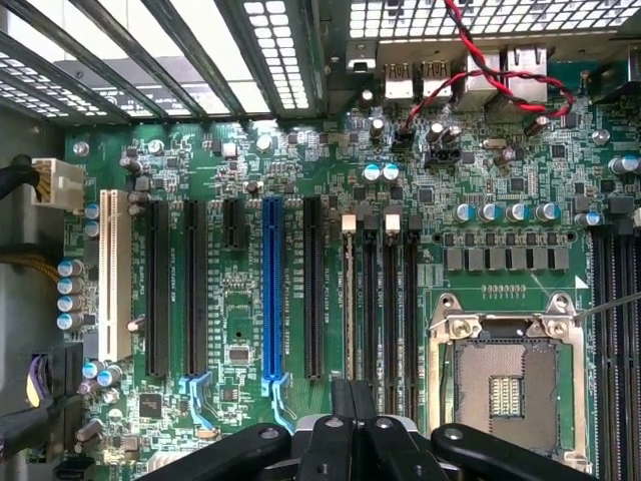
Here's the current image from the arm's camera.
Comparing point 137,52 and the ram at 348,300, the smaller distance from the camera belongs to point 137,52.
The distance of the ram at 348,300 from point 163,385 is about 10.8 cm.
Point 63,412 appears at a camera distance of 19.2 cm.
